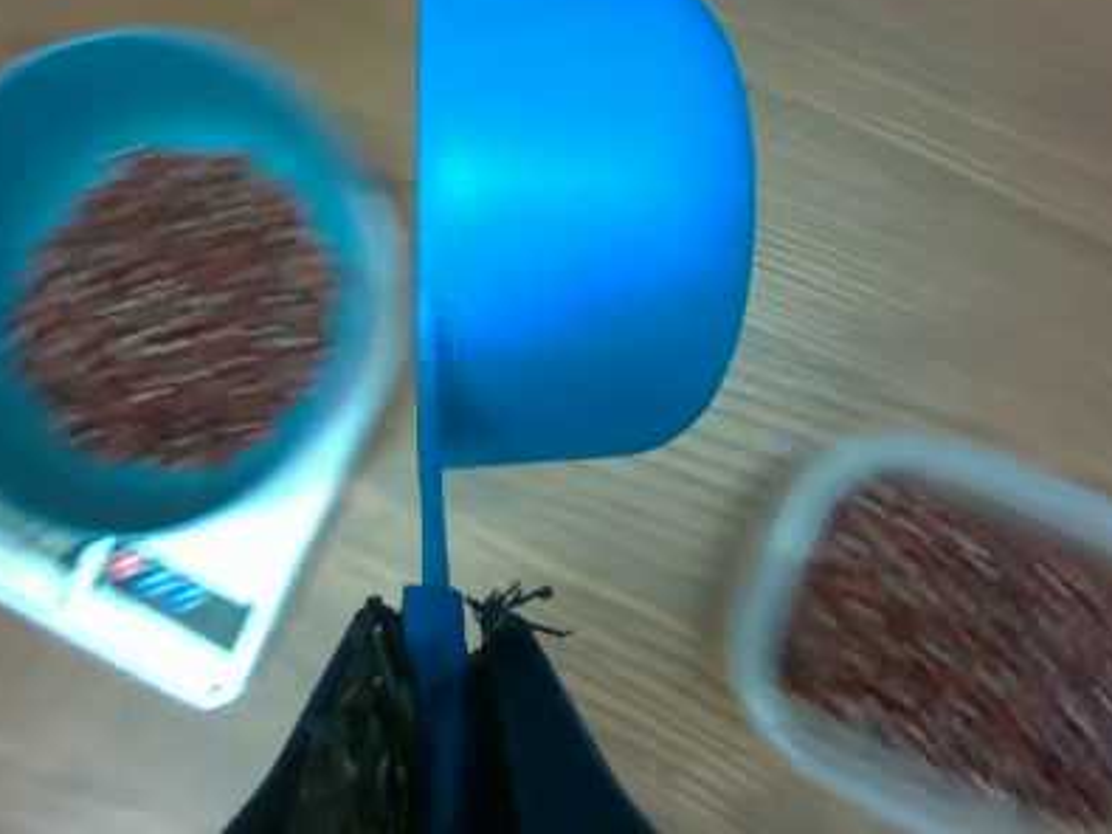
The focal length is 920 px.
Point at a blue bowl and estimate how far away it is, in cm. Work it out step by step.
Location: (116, 91)
Edges: (91, 37), (158, 528)
Span in pixels = √((158 − 91)² + (528 − 37)²) = 496 px
Actual span ≈ 16.6 cm
Depth = focal length × actual span ÷ span in pixels = 920 × 16.6 ÷ 496 = 30.8 cm
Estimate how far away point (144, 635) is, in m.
0.365
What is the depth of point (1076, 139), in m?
0.372
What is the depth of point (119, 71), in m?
0.318
